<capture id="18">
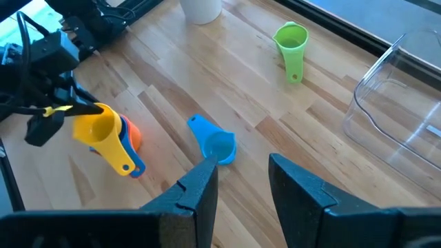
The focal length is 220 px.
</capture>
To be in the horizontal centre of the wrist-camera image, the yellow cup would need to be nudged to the right.
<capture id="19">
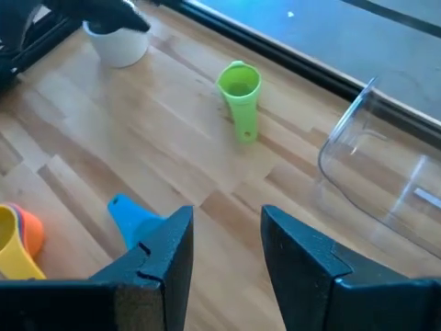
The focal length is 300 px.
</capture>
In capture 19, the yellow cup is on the left.
